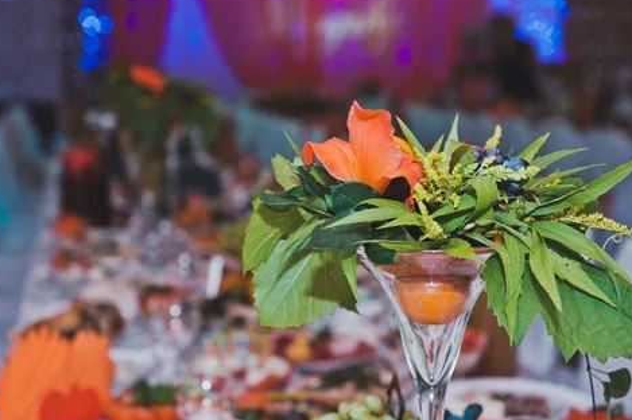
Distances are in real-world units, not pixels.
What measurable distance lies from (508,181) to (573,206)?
0.26 ft

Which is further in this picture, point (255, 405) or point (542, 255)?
point (255, 405)

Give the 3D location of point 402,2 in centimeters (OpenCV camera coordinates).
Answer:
(106, -256, 1280)

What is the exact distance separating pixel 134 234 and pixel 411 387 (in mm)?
1997

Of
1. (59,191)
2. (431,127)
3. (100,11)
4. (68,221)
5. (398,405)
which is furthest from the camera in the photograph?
(100,11)

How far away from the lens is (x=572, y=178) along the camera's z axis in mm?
1084

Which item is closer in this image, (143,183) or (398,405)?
(398,405)

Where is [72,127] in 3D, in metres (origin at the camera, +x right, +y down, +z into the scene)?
(-1.84, -0.62, 7.83)

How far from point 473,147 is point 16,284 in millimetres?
3218

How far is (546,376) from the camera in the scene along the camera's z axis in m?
2.16

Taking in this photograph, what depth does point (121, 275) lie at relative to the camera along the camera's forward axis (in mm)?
2767

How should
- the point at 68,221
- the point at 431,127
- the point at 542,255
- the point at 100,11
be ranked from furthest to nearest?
the point at 100,11
the point at 431,127
the point at 68,221
the point at 542,255

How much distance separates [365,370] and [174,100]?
2.14 m

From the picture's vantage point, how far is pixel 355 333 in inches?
82.5

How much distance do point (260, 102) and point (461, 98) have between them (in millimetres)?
2165

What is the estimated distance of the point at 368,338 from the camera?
204 centimetres

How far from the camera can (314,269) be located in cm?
109

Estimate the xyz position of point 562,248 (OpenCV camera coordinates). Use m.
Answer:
(0.24, 0.04, 1.01)

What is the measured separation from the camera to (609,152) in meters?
5.78

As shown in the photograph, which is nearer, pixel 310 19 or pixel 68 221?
pixel 68 221

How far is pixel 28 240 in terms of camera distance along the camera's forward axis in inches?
191

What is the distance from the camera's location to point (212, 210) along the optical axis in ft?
11.8

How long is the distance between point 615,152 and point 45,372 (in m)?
4.69
